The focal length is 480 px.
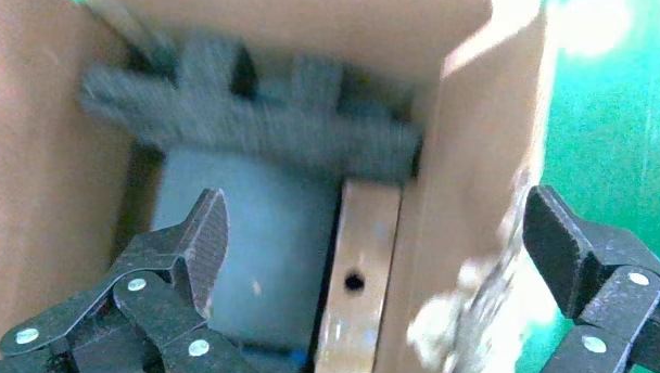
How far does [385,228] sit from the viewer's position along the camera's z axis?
0.391m

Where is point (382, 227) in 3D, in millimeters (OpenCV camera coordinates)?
(44, 33, 391)

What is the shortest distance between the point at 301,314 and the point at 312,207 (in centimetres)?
9.0

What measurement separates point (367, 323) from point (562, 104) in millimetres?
249

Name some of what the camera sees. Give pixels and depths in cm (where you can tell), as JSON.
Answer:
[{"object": "carton wall", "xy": [460, 170]}, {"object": "slim box", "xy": [355, 284], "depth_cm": 39.6}]

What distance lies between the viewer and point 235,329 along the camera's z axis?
0.396 meters

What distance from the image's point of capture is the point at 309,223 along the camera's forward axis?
39.5cm

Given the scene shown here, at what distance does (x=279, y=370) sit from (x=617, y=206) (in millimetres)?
321

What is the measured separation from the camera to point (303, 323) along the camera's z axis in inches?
15.71

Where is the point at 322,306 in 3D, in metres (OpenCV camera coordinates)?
(-0.006, 0.100, 0.399)

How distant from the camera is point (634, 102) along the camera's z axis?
1.299ft

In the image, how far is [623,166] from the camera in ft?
1.310

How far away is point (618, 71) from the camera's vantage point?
1.291 ft

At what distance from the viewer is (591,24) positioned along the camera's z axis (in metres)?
0.390

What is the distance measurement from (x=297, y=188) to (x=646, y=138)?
30.5 cm
